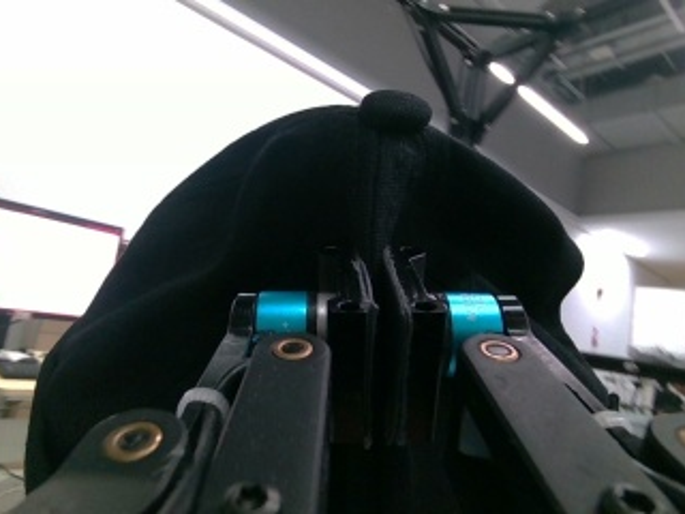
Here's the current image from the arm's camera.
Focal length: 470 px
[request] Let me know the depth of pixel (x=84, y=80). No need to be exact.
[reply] Pixel (x=84, y=80) appears at a camera distance of 2.7 m.
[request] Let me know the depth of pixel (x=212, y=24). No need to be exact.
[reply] Pixel (x=212, y=24) appears at a camera distance of 3.1 m.
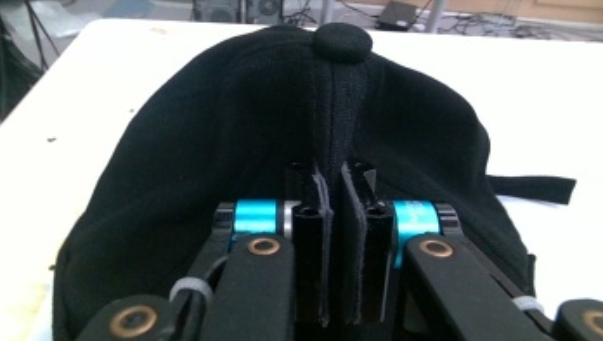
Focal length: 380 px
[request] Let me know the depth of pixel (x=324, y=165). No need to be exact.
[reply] Pixel (x=324, y=165) appears at a camera distance of 0.1 m.
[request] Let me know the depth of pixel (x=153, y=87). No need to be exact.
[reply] Pixel (x=153, y=87) appears at a camera distance of 0.3 m.
